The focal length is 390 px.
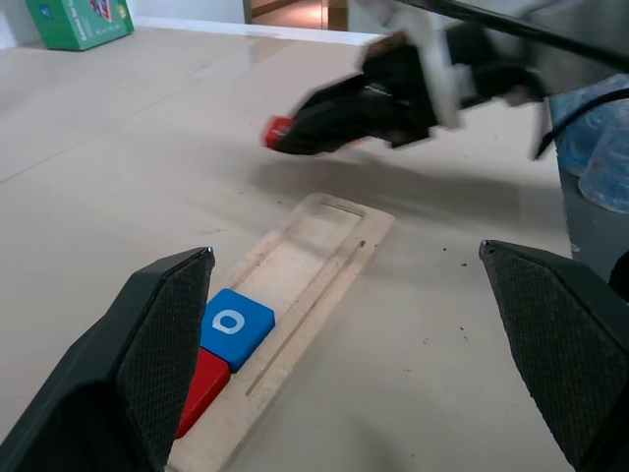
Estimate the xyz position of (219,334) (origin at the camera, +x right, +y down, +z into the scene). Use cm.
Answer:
(-4.0, 4.2, 16.2)

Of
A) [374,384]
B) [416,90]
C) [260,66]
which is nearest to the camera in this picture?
[374,384]

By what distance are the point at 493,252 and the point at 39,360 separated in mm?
182

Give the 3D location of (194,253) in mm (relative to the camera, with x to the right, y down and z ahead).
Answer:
(-30, 5, 95)

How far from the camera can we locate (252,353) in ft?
0.527

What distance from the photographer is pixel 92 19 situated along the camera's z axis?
1.920ft

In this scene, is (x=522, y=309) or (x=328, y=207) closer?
(x=522, y=309)

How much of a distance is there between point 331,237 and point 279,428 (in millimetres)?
113

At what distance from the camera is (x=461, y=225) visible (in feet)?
0.772

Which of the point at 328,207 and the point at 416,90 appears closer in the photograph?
the point at 416,90

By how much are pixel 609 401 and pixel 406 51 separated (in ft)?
0.606

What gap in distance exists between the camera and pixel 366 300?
0.190m

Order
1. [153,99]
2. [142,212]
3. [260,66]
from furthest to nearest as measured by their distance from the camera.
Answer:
[260,66] → [153,99] → [142,212]

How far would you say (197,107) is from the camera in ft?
1.276

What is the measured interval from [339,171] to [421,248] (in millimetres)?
95

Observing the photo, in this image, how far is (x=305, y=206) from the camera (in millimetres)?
252

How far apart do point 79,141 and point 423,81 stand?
289 millimetres

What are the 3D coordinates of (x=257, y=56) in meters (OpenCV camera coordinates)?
(-0.083, -0.249, 0.543)

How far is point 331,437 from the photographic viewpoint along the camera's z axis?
138 mm

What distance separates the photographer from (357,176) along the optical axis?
0.918 ft

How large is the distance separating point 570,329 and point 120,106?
0.435m

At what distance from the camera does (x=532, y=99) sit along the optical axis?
0.706ft

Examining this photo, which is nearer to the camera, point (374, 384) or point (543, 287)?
point (543, 287)
